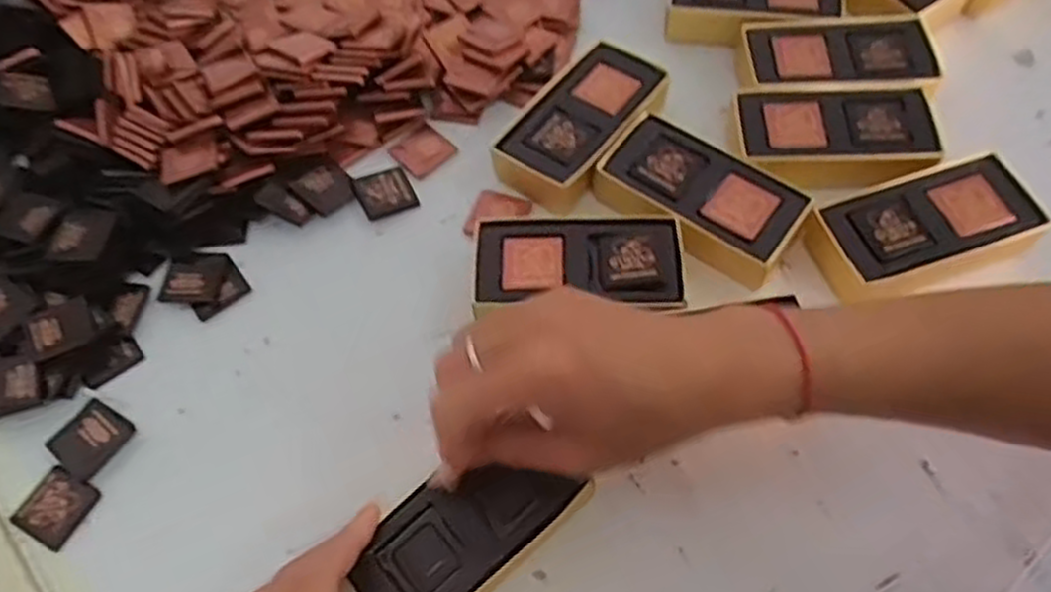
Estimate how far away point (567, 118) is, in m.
0.471
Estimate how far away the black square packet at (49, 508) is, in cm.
40.0
